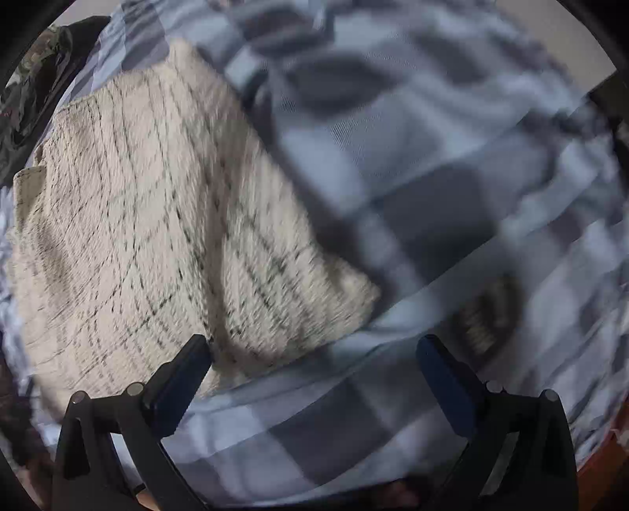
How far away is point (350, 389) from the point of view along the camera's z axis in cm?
10.3

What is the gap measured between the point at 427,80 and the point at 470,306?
0.132 meters

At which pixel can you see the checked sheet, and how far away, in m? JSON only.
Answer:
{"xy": [433, 188], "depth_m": 0.102}

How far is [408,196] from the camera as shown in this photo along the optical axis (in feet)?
0.337

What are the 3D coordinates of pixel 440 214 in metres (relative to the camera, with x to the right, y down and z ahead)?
(0.059, -0.025, 0.102)

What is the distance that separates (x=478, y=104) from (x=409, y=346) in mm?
152

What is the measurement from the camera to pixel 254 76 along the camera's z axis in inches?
4.09

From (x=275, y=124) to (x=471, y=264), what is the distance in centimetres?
11.9

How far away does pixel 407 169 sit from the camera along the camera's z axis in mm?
103

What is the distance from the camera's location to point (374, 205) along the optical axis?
0.339ft

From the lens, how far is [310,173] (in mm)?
105

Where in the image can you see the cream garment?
(157, 236)

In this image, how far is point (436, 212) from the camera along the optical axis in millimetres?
102

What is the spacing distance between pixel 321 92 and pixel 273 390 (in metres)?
0.153

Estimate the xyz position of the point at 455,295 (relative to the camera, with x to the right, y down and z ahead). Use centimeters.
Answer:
(6.5, 1.3, 10.0)

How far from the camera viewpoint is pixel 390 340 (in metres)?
0.102
